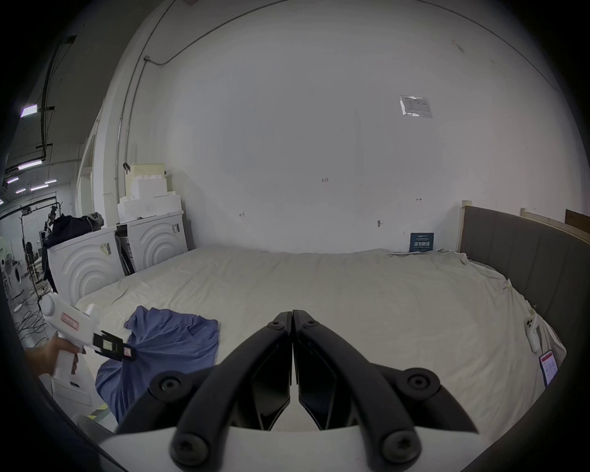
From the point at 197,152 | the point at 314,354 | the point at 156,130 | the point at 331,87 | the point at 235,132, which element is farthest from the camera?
the point at 156,130

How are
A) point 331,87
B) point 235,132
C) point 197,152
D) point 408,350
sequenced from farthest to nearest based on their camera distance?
1. point 197,152
2. point 235,132
3. point 331,87
4. point 408,350

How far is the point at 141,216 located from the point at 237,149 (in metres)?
0.908

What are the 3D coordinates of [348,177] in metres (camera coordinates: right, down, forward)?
(0.331, -0.367, 1.016)

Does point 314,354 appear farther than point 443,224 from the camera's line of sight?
No

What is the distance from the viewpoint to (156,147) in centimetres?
144.8

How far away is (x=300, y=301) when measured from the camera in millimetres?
585

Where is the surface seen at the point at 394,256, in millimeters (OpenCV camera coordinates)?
(572, 114, 908)

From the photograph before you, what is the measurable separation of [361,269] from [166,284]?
3.202ft

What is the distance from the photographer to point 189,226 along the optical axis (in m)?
1.516

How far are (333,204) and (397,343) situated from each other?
880mm

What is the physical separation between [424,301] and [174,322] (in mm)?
850

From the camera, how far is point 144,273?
0.815 metres

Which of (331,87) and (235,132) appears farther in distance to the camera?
(235,132)

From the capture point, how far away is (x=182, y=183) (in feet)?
4.677

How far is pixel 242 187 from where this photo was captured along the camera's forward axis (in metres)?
1.242

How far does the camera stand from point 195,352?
349 millimetres

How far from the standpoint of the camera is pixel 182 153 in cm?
135.0

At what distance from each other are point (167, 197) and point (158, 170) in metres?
0.324

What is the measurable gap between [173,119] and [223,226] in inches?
53.94

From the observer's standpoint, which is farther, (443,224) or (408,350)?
(443,224)

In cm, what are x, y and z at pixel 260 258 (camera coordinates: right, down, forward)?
(-21.4, 13.8, 105.9)

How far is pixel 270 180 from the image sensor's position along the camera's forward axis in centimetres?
116.6
